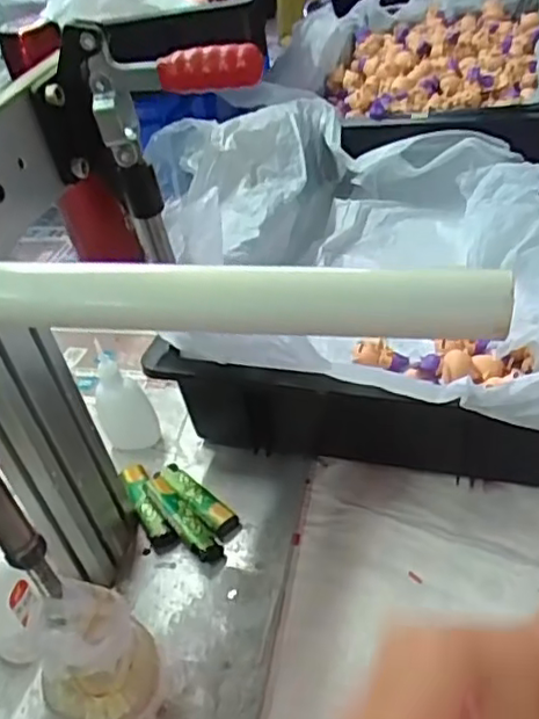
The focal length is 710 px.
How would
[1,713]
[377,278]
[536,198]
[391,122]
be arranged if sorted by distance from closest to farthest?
[377,278] → [1,713] → [536,198] → [391,122]

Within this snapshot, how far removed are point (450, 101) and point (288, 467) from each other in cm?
50.5

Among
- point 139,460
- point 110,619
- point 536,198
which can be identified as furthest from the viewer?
point 536,198

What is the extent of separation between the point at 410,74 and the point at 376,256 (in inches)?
11.91

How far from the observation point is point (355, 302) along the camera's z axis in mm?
204

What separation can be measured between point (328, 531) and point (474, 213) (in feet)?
1.276

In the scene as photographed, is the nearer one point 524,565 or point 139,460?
point 524,565

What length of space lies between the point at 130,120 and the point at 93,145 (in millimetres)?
27

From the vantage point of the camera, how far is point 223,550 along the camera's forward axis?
0.489 m

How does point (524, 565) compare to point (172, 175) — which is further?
point (172, 175)

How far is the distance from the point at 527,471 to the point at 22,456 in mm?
332

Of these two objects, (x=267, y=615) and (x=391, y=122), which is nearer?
(x=267, y=615)

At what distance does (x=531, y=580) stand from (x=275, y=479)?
192 millimetres

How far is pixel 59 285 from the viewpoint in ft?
0.718

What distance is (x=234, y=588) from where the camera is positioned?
1.515 feet

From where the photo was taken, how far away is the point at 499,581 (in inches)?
17.13

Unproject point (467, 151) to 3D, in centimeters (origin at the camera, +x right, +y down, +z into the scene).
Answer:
(20.5, -21.5, 74.0)

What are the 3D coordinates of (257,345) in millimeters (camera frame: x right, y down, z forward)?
(-8, -10, 500)

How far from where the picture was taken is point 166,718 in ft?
1.308

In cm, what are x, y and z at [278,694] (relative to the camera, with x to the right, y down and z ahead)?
(0.5, 19.3, 40.7)

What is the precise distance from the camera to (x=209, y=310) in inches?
8.24

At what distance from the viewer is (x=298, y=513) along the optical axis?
51.7 cm

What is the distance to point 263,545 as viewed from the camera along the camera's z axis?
0.485 metres
